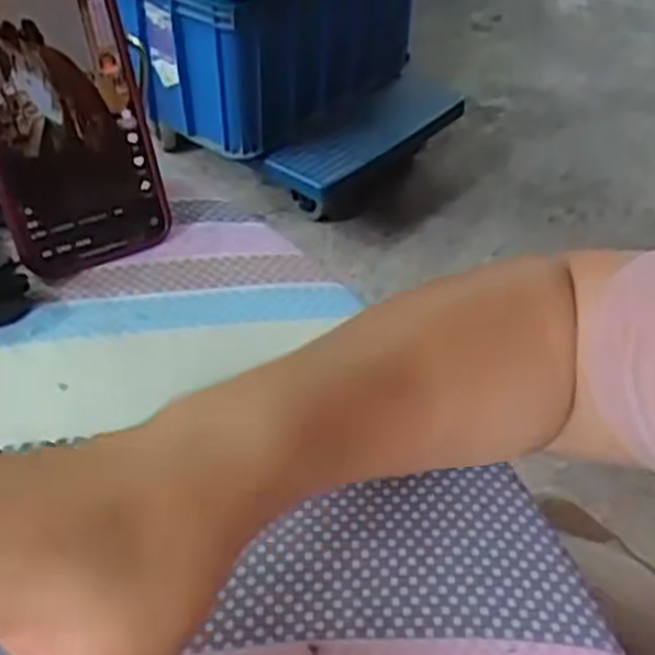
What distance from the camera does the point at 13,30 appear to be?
0.398 metres

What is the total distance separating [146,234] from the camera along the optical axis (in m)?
0.446

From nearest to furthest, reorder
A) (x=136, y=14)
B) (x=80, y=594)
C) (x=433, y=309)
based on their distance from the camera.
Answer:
(x=80, y=594), (x=433, y=309), (x=136, y=14)

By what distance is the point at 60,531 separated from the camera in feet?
0.641

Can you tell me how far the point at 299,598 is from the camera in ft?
0.998

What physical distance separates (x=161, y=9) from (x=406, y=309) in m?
1.524

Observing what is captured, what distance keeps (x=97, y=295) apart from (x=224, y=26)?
132.3 centimetres

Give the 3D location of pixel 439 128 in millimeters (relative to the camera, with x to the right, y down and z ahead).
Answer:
(252, -450, 1997)

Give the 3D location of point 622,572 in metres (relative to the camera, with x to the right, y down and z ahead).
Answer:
(0.159, 0.131, 0.470)

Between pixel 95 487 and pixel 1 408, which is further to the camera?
pixel 1 408

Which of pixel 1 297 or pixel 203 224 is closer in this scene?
pixel 1 297

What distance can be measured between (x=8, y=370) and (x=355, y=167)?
146.1 centimetres

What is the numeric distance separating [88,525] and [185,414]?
0.159ft

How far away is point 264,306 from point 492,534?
0.512ft

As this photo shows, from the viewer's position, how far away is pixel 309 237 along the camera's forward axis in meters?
1.775

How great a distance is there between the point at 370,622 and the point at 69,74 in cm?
28.1

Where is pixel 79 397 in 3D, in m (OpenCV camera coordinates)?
(-0.106, 0.030, 0.377)

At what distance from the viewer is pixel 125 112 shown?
431 millimetres

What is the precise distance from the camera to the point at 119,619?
0.196m

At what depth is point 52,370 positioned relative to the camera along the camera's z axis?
383 mm

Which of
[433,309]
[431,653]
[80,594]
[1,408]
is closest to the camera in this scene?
[80,594]

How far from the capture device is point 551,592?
1.016ft
